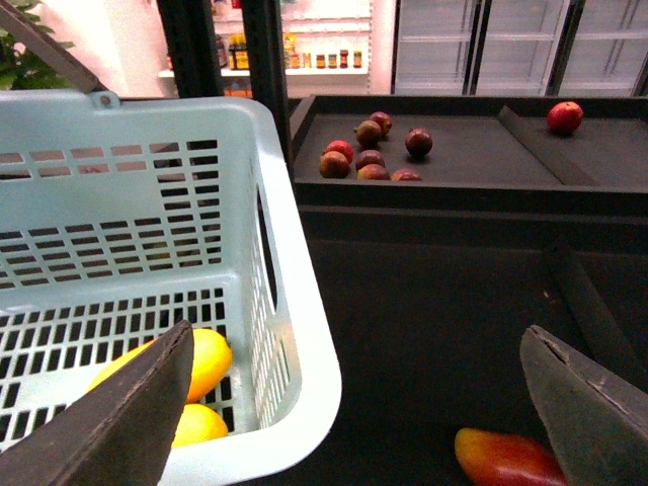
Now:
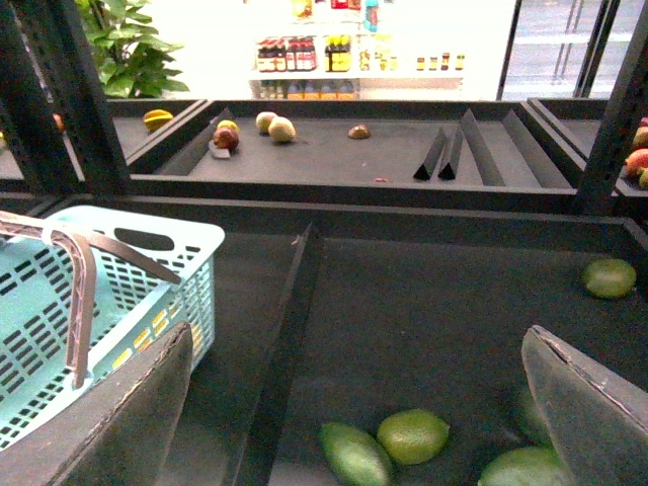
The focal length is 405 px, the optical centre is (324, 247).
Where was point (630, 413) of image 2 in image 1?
on the gripper
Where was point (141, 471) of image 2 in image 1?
on the gripper
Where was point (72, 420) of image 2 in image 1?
on the gripper
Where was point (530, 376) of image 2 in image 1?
on the gripper
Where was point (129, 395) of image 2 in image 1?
on the gripper
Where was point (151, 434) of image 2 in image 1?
on the gripper
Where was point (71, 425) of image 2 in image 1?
on the gripper
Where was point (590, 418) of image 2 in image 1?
on the gripper
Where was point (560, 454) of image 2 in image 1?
on the gripper
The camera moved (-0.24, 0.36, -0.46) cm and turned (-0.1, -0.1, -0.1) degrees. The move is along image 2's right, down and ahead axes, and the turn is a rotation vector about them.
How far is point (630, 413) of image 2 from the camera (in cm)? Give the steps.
In image 1: it moves with the camera, so can't triangulate
Depth by eye ≈ 6.9 cm
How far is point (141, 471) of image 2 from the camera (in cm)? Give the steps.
In image 1: it moves with the camera, so can't triangulate
Depth by eye ≈ 7.8 cm
